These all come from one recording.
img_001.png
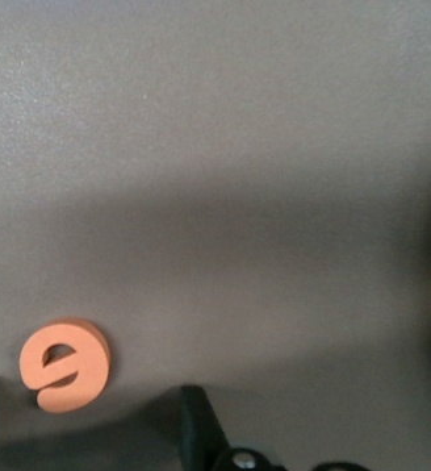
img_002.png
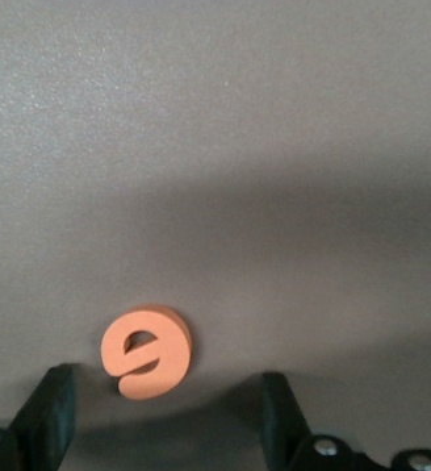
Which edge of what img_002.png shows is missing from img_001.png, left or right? Left.
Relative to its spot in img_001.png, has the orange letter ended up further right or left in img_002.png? Right.
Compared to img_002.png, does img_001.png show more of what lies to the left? No.
